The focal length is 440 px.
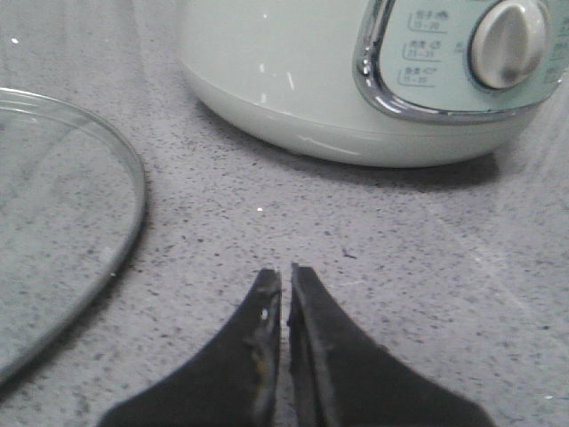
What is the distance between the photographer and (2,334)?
0.154 metres

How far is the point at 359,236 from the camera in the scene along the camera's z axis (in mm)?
218

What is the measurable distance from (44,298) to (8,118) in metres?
0.162

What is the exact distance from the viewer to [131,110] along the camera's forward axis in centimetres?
30.7

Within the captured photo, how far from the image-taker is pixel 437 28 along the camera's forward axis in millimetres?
191

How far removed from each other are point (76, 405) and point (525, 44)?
0.221 metres

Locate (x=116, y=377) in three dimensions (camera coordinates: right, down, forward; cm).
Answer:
(-5.6, 6.0, 14.6)

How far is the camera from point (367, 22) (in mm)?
193

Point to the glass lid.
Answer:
[52,222]

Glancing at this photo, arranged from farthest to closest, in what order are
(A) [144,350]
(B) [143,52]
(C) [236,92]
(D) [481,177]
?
1. (B) [143,52]
2. (D) [481,177]
3. (C) [236,92]
4. (A) [144,350]

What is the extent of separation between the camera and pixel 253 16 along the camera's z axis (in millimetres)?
213

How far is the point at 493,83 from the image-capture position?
20.4cm

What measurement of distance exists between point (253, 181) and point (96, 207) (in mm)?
83

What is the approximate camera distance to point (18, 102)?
0.976ft

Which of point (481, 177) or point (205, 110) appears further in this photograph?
point (205, 110)

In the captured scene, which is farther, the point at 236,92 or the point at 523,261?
the point at 236,92

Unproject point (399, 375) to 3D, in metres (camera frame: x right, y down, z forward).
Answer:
(0.017, 0.026, 0.064)

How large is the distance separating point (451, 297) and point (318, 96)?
11.1 centimetres
